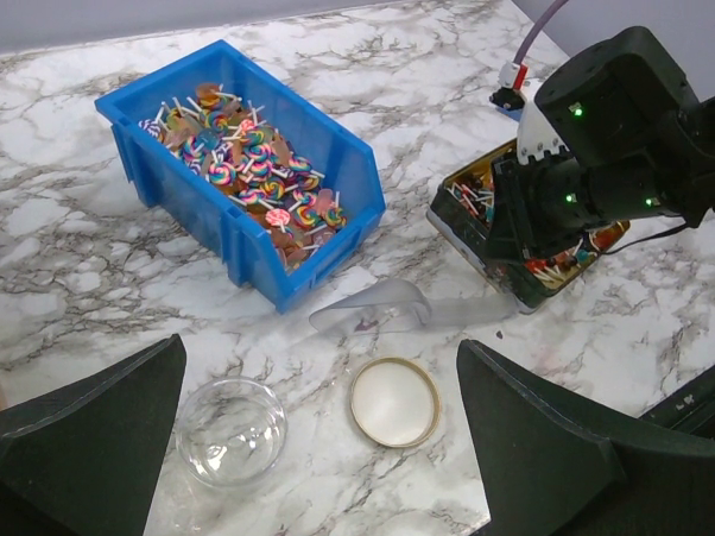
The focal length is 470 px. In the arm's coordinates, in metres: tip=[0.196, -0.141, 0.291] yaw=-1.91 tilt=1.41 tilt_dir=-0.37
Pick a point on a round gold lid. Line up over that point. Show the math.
Round gold lid: pixel (396, 402)
Where the gripper would land: (276, 483)
Offset right in the picture ≈ 0.107 m
Offset up in the picture ≈ 0.074 m
Picture right, in the arm's axes = (cos(yaw), sin(yaw)) = (cos(-1.91), sin(-1.91)) = (-0.333, -0.943)
Picture up, in the arm's axes = (-sin(yaw), cos(yaw)) = (0.943, -0.333)
Move = offset right · picture right + offset up · picture up = 0.107 · (-0.333, -0.943) + 0.074 · (0.943, -0.333) = (0.034, -0.126) m
Goal = tip + move = (0.196, -0.141) + (0.034, -0.126) = (0.230, -0.267) m
Length of the move = √(0.034² + (-0.126)²) = 0.131 m
Lined up before the move (within 0.02 m)? 0.131 ≥ 0.02, so no
